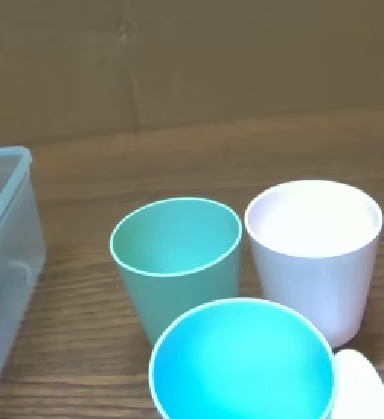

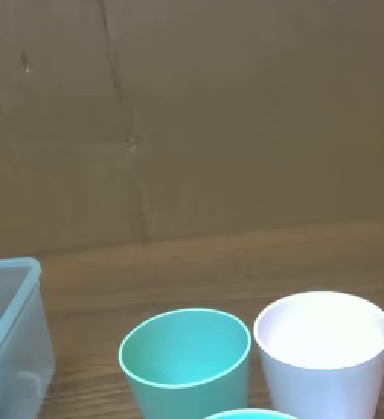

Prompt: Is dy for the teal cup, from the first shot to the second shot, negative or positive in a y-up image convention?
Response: negative

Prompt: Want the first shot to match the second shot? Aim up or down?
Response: up

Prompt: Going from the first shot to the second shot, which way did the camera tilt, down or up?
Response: up

